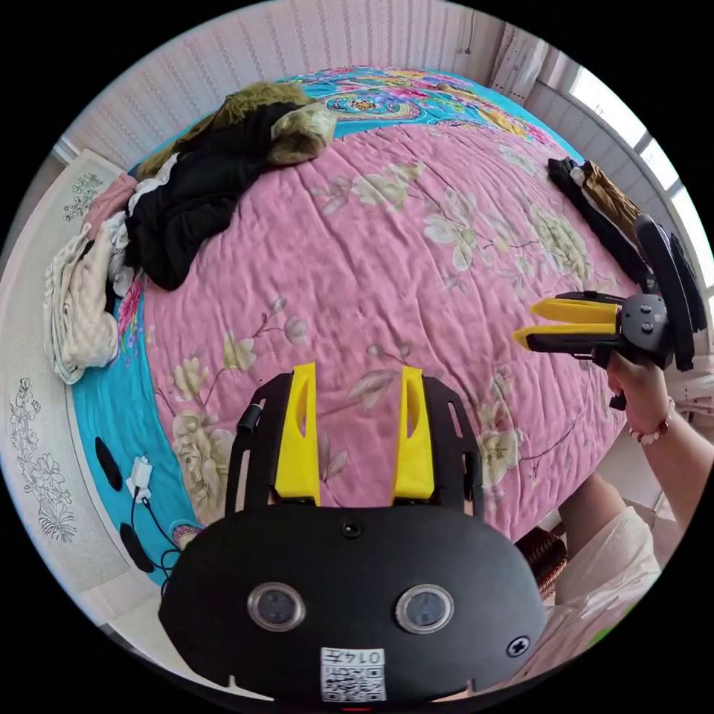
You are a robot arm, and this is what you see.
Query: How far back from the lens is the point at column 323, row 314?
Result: 23.4 cm.
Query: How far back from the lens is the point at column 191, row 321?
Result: 24.1 cm.
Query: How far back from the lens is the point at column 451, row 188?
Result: 25.2 cm.
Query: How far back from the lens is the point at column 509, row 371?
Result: 21.9 cm.
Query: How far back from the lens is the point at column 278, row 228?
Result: 24.9 cm.
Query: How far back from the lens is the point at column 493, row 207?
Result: 25.2 cm.
